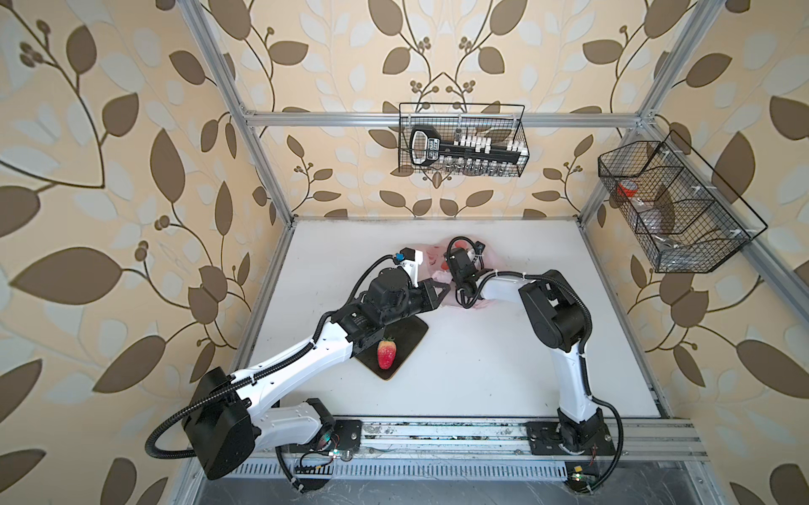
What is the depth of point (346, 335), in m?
0.54
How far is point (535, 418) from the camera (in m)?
0.79
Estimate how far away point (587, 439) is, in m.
0.64
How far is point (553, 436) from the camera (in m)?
0.75
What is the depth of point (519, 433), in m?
0.77
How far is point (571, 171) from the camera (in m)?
1.10
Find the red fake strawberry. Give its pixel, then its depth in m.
(387, 348), 0.849 m
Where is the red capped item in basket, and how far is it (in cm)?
(628, 187), 89.9 cm
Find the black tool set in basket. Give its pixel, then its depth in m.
(427, 147), 0.860 m
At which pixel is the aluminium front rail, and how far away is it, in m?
(653, 438), 0.761 m
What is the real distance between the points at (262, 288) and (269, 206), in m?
0.30
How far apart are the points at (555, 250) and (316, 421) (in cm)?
93.6
